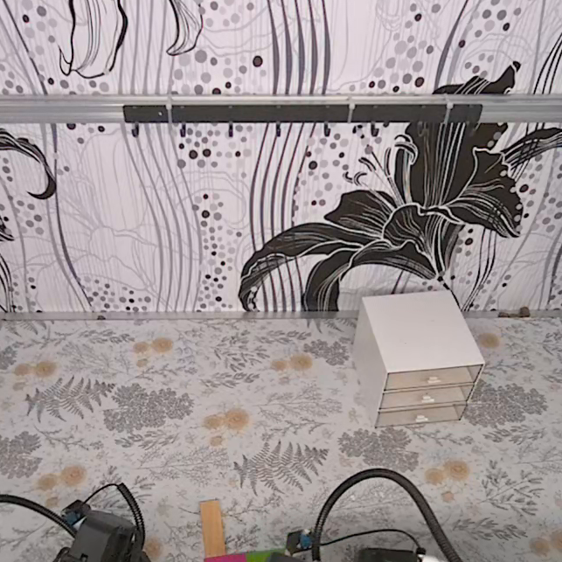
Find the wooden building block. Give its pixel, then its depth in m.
(212, 517), 0.956 m
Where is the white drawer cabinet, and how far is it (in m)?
(419, 357), 0.981 m
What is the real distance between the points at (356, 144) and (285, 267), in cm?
26.6
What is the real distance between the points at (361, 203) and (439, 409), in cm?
37.3
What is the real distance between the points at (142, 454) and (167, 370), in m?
0.180
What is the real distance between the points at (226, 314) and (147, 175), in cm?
33.0
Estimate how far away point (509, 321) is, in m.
1.241
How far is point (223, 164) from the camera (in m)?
1.032
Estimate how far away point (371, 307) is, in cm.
105.0
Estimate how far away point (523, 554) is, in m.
0.928
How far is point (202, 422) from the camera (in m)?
1.083
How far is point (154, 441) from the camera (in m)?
1.063
